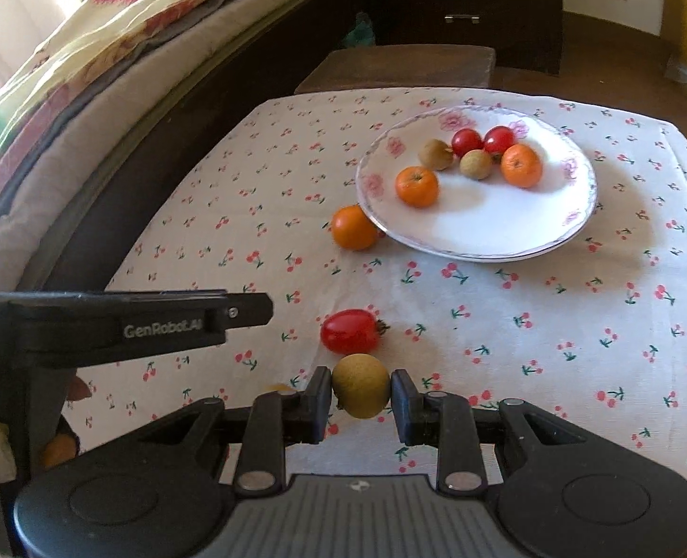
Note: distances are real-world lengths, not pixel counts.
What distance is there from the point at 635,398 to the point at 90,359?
0.265 metres

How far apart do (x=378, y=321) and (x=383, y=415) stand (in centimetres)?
5.8

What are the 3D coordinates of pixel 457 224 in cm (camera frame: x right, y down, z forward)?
(8.3, -4.1, 24.8)

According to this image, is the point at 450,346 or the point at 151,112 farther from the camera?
the point at 151,112

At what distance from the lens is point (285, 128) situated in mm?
411

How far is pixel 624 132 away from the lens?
0.851 ft

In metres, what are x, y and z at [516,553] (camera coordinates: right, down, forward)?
(0.025, 0.040, 0.035)

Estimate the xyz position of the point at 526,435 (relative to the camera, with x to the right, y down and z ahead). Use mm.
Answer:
(42, 36, 67)

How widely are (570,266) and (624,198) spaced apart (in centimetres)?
10.1

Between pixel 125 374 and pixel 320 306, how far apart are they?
0.186 metres

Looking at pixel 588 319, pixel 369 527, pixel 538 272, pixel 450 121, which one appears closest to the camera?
pixel 369 527

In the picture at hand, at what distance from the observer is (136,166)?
0.365 meters

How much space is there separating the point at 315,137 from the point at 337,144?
0.036m

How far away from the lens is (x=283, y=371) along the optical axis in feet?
0.743

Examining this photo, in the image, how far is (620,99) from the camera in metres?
0.649

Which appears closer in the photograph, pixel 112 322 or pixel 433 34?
pixel 112 322

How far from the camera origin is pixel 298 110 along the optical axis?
16.99 inches

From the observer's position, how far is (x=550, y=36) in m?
0.652

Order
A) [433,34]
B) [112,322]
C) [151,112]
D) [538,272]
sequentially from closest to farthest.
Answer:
1. [112,322]
2. [538,272]
3. [151,112]
4. [433,34]

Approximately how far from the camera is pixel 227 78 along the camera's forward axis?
467 mm

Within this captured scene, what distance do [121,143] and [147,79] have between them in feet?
0.300

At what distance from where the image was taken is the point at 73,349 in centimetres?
8.3
